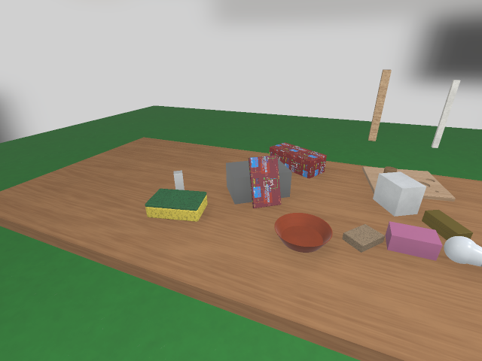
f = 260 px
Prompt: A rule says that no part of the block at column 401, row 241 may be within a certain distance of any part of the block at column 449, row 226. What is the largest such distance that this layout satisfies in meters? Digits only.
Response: 0.037

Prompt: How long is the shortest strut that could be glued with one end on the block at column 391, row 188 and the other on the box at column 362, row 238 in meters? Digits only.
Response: 0.093

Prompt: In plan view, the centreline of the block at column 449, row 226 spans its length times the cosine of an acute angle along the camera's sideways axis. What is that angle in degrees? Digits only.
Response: 84

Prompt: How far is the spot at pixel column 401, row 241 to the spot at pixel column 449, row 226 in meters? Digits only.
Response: 0.108

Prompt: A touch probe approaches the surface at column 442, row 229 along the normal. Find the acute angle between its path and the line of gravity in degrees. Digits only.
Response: 89

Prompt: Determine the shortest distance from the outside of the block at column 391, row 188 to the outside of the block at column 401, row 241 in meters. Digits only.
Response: 0.075

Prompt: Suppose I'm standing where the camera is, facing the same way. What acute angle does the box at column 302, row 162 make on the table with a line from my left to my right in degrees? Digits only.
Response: 51

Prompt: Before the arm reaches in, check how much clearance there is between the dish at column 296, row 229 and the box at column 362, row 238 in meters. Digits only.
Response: 0.024

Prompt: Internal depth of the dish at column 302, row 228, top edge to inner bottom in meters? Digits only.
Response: 0.021

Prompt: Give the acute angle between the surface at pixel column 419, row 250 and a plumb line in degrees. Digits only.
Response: 0

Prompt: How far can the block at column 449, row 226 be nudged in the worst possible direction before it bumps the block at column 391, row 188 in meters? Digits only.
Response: 0.023

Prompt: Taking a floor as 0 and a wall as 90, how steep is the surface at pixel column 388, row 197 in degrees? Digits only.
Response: 90

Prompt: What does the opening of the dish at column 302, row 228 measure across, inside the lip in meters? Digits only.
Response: 0.096

